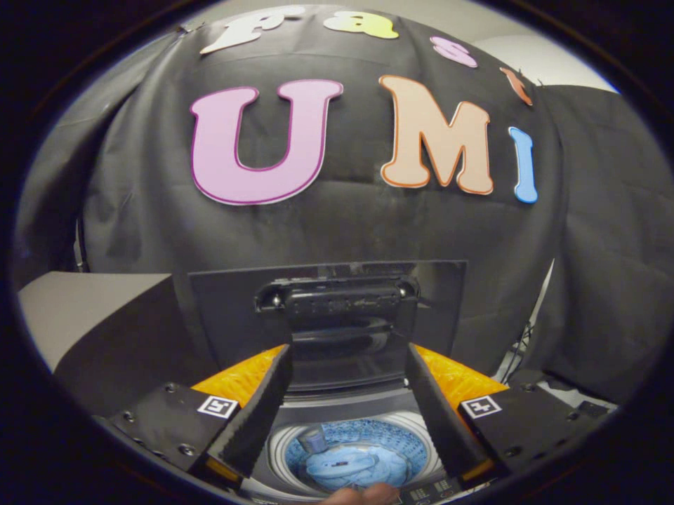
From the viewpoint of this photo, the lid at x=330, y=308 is 0.259m away.
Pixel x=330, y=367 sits 0.293m from the camera.
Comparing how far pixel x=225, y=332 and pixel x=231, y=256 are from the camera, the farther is pixel x=231, y=256.
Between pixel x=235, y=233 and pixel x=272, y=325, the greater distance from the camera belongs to pixel x=235, y=233.
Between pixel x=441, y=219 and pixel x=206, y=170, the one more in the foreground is pixel x=206, y=170.
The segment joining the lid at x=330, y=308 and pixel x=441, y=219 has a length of 0.348m.
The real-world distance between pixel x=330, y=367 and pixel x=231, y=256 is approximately 0.296m.
